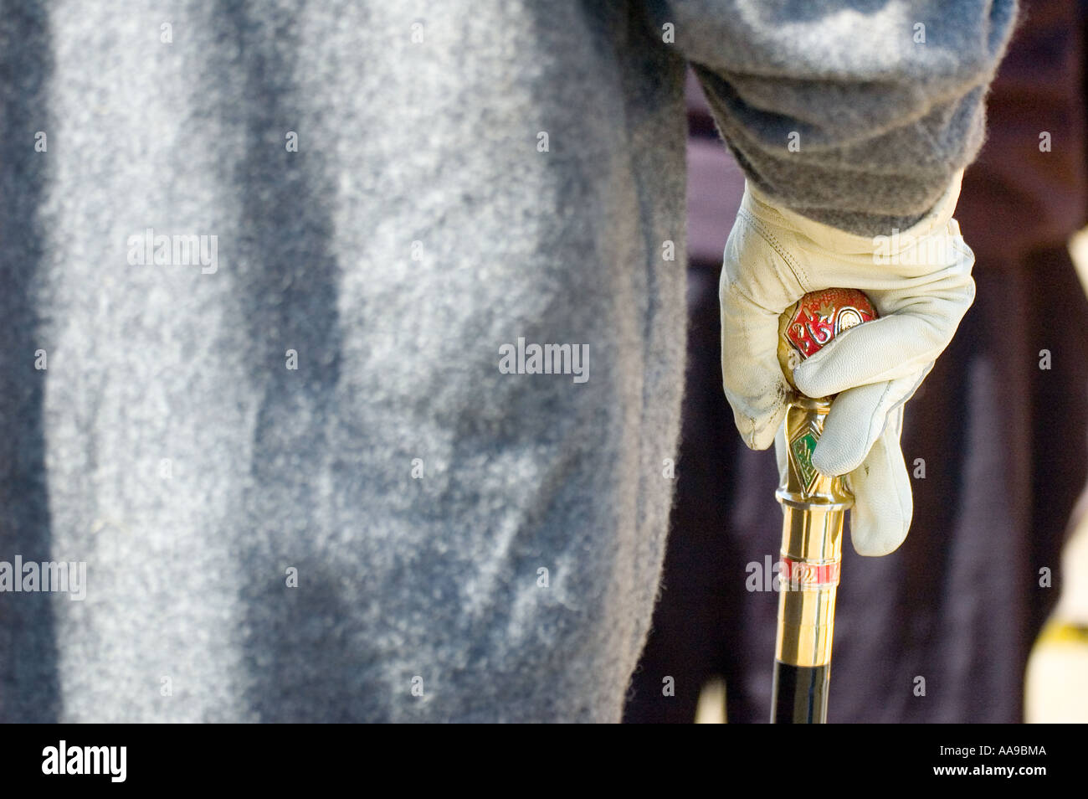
How far is the white leather glove at (858, 353) from the walking cane at (809, 518), in cm?
That's roughly 7.0 cm.
From the camera's point of view, is the spot at pixel (581, 672) or the walking cane farther away?
The walking cane is further away.
Using depth, how far is the spot at pixel (581, 672) from the spot at pixel (471, 90), in cm?
roughly 19.1 cm
Distance of the white leather glove from the lens, in cm?
About 66.3 cm.
